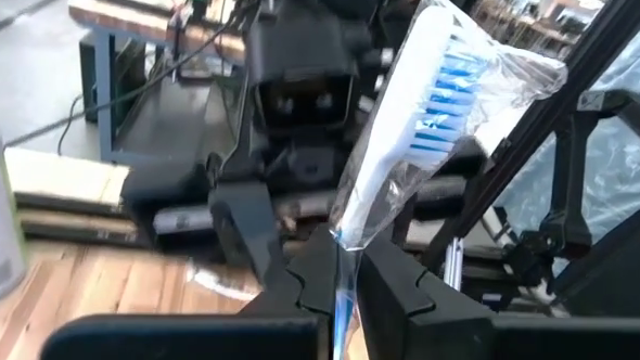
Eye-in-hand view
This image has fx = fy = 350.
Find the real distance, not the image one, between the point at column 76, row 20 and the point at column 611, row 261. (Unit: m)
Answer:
2.70 meters
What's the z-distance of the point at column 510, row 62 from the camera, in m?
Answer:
0.08 meters
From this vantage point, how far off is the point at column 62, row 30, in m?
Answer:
2.80 meters
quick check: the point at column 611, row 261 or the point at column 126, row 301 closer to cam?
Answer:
the point at column 126, row 301
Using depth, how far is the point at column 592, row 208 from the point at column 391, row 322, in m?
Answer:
2.57 meters
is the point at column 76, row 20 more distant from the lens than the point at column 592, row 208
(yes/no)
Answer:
no
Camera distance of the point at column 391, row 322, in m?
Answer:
0.07 meters
